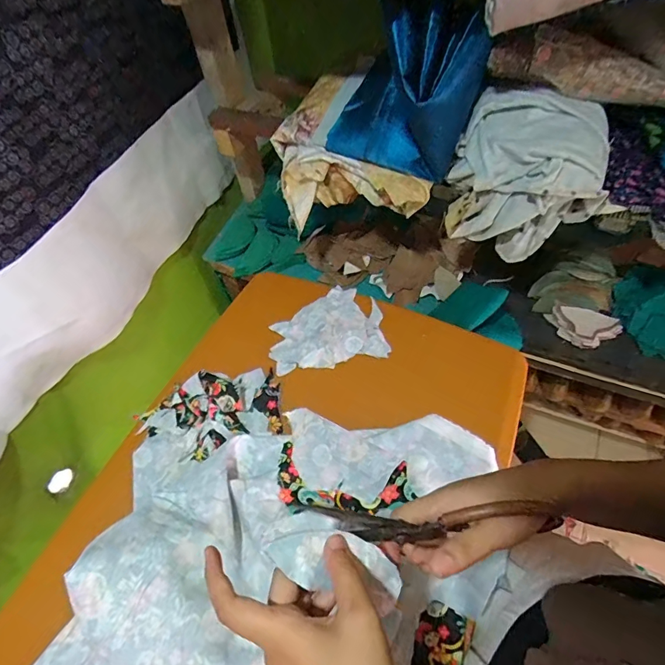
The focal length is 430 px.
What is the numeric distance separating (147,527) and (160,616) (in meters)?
0.086

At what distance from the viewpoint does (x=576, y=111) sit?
0.533m

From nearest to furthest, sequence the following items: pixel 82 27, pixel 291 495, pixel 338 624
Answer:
pixel 338 624, pixel 291 495, pixel 82 27

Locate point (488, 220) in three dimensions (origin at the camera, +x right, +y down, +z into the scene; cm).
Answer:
(21.7, -15.7, 60.0)

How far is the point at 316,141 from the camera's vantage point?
24.36 inches

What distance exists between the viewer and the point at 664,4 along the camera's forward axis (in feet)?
1.397

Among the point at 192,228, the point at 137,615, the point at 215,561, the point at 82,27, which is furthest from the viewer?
the point at 192,228

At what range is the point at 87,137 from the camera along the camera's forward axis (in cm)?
65.8

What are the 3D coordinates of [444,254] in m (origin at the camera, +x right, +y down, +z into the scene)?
(0.214, -0.149, 0.821)

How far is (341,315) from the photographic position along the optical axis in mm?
687

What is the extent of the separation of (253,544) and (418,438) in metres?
0.233

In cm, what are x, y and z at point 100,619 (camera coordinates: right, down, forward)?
(-21.8, 27.1, 40.6)

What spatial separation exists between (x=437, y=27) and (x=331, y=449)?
1.705 feet

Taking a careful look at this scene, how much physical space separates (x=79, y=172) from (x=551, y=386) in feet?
3.107

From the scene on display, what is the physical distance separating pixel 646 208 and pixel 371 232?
469 millimetres

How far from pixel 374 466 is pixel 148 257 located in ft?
1.980

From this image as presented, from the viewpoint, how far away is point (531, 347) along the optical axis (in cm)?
75.8

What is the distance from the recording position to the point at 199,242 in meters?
1.001

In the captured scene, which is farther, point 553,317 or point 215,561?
point 553,317

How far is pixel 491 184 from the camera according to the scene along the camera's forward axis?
1.869 ft

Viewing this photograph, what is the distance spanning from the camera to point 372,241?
888mm

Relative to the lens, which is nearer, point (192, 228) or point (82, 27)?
point (82, 27)

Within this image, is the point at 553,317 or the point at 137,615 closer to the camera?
the point at 137,615
